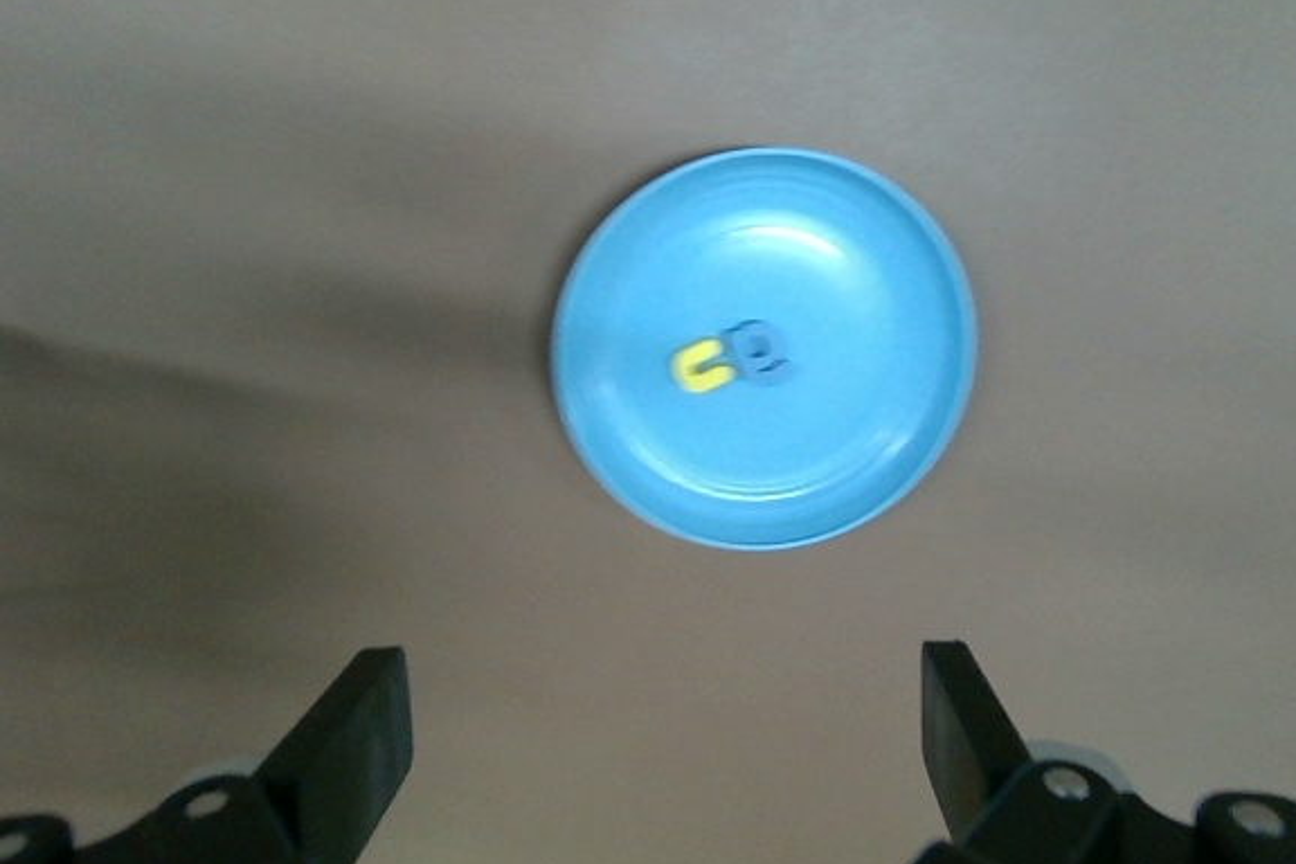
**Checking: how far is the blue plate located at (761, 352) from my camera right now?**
Approximately 42.6 cm.

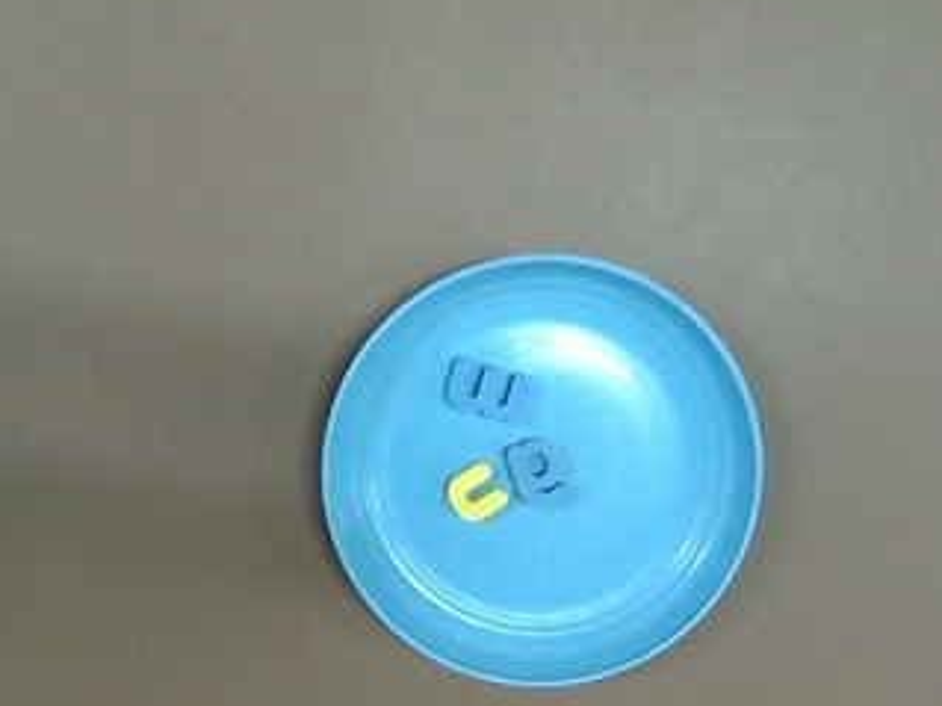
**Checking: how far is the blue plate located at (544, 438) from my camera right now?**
Approximately 52.6 cm.

